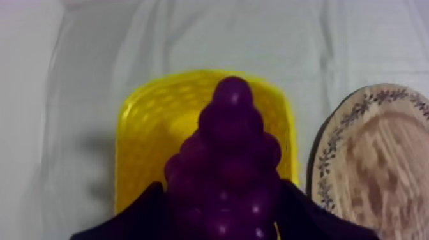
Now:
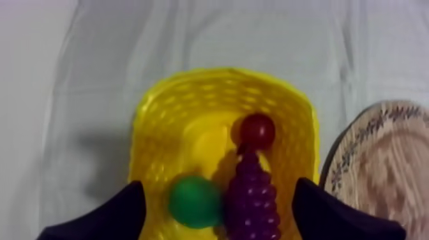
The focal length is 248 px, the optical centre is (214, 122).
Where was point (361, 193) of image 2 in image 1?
[351, 177]
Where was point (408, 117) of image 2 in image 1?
[394, 100]
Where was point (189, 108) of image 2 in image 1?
[171, 109]
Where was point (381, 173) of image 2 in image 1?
[371, 156]
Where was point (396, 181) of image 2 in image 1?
[387, 163]
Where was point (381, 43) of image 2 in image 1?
[362, 26]
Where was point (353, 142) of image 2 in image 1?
[338, 127]
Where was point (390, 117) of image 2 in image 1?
[375, 100]
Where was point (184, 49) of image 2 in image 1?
[165, 51]
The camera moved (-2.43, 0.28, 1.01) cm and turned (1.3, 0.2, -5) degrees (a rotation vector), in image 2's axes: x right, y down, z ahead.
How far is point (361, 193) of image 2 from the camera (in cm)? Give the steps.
Match in image 1: (351, 177)
Lens distortion: too large to triangulate
Depth: about 30.1 cm
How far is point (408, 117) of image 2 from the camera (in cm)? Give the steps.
Match in image 1: (394, 100)
Lens distortion: too large to triangulate
Depth: about 31.4 cm
